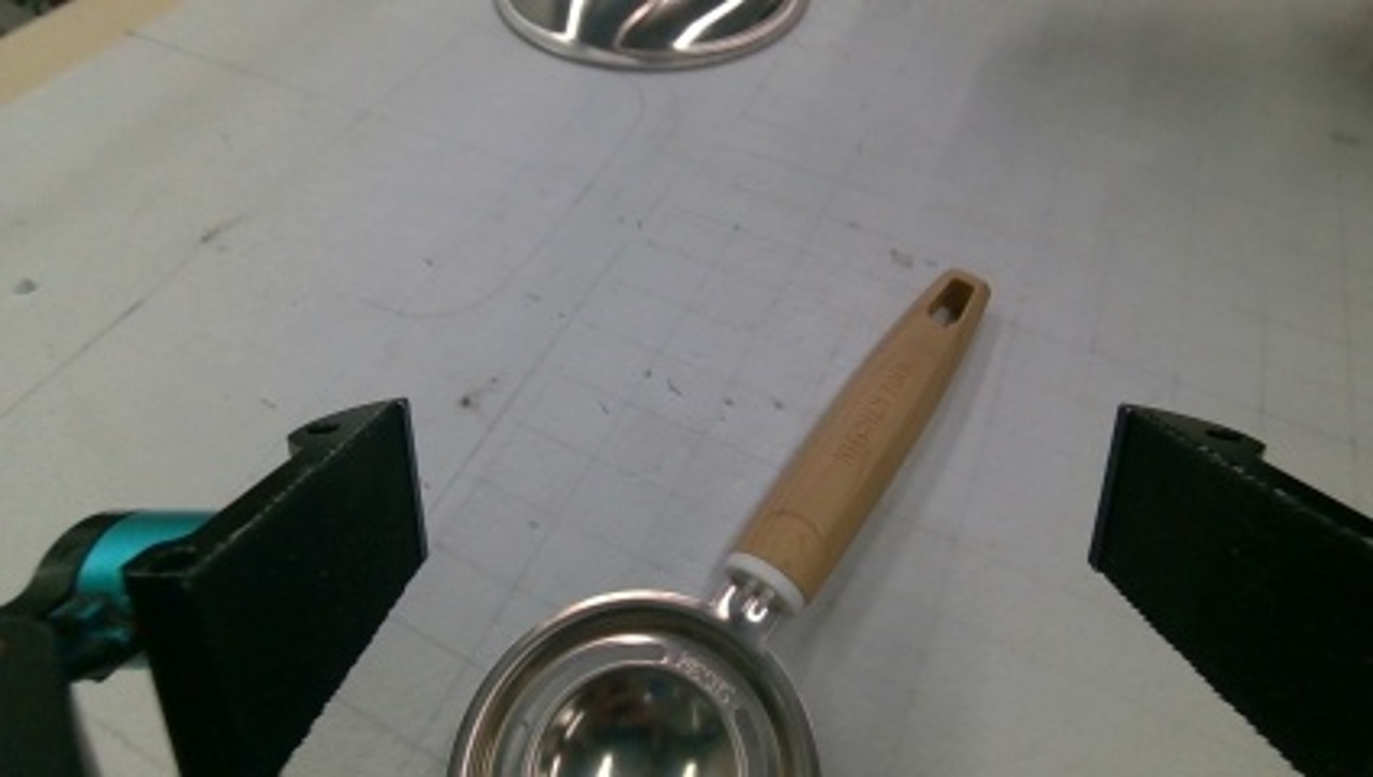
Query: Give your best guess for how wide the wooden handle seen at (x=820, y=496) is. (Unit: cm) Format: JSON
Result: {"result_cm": 2.3}
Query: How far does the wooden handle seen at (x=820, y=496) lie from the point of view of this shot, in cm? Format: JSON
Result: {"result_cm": 16.4}
